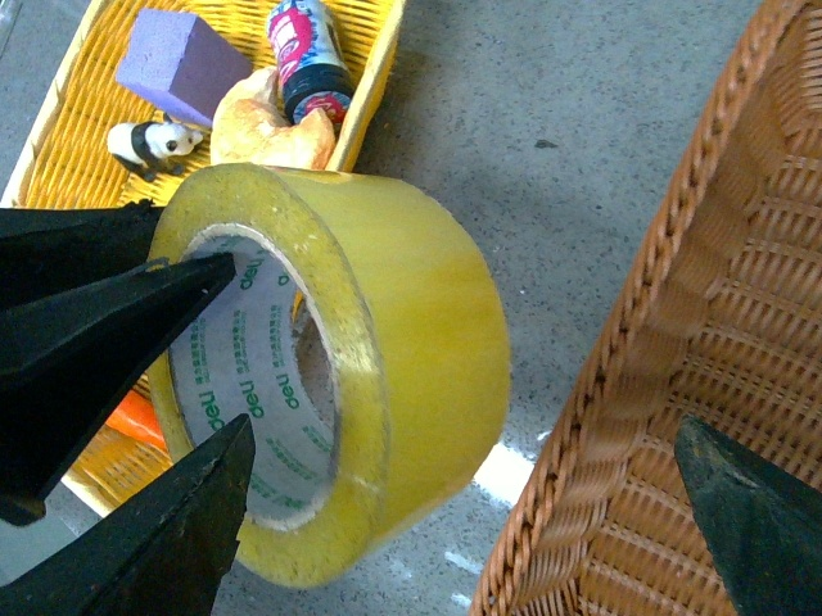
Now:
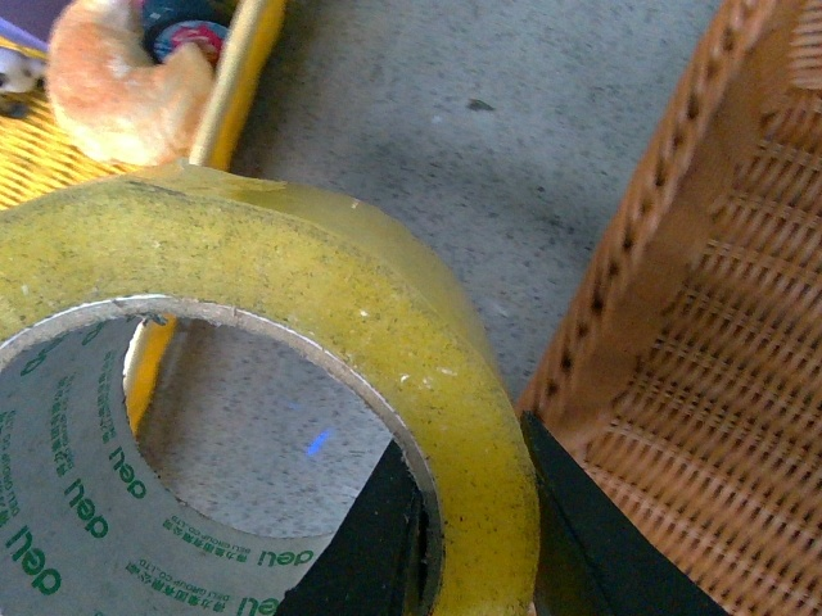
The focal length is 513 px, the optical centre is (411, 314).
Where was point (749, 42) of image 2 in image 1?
[757, 77]
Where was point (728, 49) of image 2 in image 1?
[742, 82]
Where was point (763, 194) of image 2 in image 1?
[792, 198]
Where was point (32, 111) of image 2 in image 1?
[187, 169]
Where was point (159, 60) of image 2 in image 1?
[296, 122]
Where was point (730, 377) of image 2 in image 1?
[774, 353]
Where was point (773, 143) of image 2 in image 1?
[797, 156]
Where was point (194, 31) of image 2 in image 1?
[322, 99]
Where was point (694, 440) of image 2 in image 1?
[745, 410]
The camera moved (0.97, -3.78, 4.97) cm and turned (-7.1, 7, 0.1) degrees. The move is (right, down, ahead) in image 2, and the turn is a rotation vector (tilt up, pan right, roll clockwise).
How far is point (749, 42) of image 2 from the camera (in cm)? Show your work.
In image 1: (757, 77)
Lens distortion: small
Corrected for the turn = (757, 77) rotated by (7.1, -7, -0.1) degrees = (691, 15)
Disparity in x = 691 - 749 = -58 px
Pixels from centre = 691 - 411 = 280 px
Depth = (focal length * move right - pixels from centre * move ahead) / disparity = (513 * 0.97 - 280 * 4.97) / (-58) = (497.61 - 1391.6) / (-58) = -893.99 / (-58) = 15.4 cm
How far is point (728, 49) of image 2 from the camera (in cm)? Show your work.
In image 1: (742, 82)
Lens distortion: small
Corrected for the turn = (742, 82) rotated by (7.1, -7, -0.1) degrees = (676, 20)
Disparity in x = 676 - 728 = -52 px
Pixels from centre = 676 - 411 = 265 px
Depth = (focal length * move right - pixels from centre * move ahead) / disparity = (513 * 0.97 - 265 * 4.97) / (-52) = (497.61 - 1317.05) / (-52) = -819.44 / (-52) = 15.8 cm
